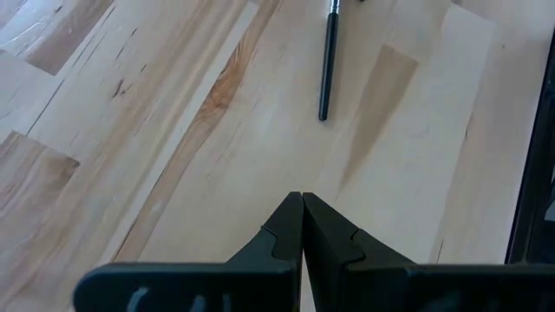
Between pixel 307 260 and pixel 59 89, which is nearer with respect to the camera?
pixel 307 260

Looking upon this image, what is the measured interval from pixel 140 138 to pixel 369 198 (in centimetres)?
15.3

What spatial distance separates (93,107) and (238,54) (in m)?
0.099

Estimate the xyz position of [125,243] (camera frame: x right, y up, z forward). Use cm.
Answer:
(-8.9, -4.9, 16.0)

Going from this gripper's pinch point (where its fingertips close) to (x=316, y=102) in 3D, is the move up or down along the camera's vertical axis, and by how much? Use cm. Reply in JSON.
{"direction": "up", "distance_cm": 5.8}

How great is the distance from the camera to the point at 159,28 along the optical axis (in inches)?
7.48

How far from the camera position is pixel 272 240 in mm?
67

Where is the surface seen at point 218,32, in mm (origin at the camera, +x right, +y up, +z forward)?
(-43, 88, 196)

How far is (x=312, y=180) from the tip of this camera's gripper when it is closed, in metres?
0.076

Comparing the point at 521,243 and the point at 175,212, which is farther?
the point at 521,243

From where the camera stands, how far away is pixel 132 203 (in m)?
0.165

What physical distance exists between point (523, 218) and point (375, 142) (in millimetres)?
123

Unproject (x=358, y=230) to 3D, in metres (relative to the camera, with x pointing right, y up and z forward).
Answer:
(0.021, -0.019, 0.075)

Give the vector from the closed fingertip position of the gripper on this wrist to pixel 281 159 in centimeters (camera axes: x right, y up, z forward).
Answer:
(-0.9, 1.8, 7.5)

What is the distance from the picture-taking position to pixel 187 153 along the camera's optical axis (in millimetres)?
176

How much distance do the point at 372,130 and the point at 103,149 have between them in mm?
175

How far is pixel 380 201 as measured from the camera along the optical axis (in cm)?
18.9

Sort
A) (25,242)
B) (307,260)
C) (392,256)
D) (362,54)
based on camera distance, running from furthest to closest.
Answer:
(362,54)
(25,242)
(307,260)
(392,256)

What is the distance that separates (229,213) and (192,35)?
0.124 metres

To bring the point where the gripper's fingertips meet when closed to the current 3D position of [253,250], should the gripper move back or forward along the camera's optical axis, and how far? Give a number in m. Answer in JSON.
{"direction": "back", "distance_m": 0.047}

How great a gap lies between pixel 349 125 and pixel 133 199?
0.148 meters

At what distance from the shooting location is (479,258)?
0.630ft

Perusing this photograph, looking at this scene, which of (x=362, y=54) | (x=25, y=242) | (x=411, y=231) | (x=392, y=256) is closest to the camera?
(x=392, y=256)

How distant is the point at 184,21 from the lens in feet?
0.636

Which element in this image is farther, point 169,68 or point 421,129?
point 421,129

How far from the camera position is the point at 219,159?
0.178 m

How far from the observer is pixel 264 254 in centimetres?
6.0
